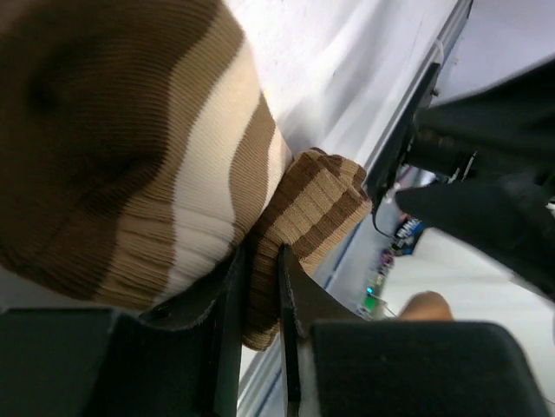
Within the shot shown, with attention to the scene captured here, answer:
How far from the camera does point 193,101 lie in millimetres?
75

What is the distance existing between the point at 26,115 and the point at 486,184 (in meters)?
0.205

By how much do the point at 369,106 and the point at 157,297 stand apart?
22.8 cm

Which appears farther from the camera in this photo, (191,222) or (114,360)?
(191,222)

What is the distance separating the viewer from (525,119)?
12.9 cm

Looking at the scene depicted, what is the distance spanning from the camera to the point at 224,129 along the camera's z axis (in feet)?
0.293

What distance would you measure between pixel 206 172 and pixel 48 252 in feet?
0.129

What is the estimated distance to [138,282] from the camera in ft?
0.256

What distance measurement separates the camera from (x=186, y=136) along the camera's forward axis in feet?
0.255

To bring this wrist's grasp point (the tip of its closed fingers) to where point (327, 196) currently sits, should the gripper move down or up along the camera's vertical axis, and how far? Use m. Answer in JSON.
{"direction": "up", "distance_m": 0.024}

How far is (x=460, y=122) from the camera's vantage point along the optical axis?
13.4 centimetres

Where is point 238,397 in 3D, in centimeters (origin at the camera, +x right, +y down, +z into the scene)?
(-2.7, 13.4, 24.2)

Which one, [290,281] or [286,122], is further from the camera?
[286,122]

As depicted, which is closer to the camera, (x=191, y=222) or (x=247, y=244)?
(x=191, y=222)

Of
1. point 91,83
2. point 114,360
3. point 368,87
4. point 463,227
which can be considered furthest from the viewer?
point 368,87

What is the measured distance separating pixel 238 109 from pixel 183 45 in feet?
0.087

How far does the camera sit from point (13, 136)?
6.2cm

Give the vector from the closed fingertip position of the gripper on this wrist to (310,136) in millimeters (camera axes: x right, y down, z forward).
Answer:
(25, -58, 35)

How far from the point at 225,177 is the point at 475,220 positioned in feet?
0.463

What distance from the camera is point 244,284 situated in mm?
125

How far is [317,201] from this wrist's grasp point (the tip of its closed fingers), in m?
0.032

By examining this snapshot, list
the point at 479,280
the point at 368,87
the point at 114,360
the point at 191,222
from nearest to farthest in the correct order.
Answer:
the point at 114,360 < the point at 191,222 < the point at 368,87 < the point at 479,280

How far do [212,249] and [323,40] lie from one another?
4.46 inches

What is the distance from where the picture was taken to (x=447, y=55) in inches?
18.89

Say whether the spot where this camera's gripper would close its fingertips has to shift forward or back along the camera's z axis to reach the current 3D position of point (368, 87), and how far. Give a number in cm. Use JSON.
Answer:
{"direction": "forward", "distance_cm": 9.0}

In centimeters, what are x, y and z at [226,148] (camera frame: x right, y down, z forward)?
(-1.4, -1.7, 9.3)

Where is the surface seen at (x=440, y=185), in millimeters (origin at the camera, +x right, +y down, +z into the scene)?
(92, -14, 190)
